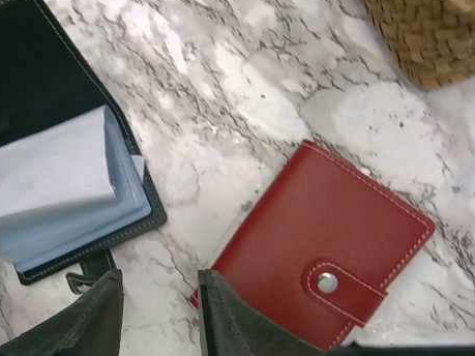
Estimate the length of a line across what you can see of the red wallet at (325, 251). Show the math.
True size ≈ 7.6 cm
Edge pixels: (258, 201), (385, 295)
Apparent size = √((385 - 258)² + (295 - 201)²) = 158 px
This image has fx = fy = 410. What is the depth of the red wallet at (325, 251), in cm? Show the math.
Distance from the camera = focal length · true size / apparent size = 410 · 7.6 / 158 = 19.7 cm
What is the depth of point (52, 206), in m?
0.225
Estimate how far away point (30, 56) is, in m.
0.213
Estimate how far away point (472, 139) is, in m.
0.207
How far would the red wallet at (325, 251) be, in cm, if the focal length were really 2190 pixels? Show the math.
Distance from the camera = focal length · true size / apparent size = 2190 · 7.6 / 158 = 105.3 cm
